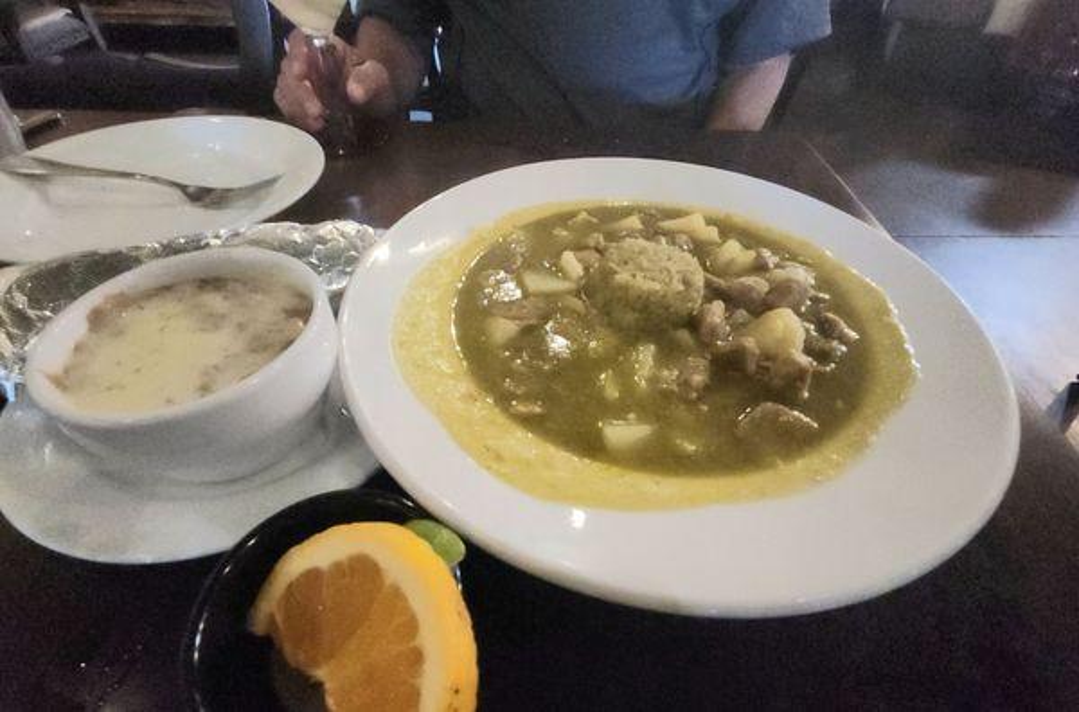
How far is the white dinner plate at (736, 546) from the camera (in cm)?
28.9
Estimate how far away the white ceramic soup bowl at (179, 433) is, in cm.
28.3
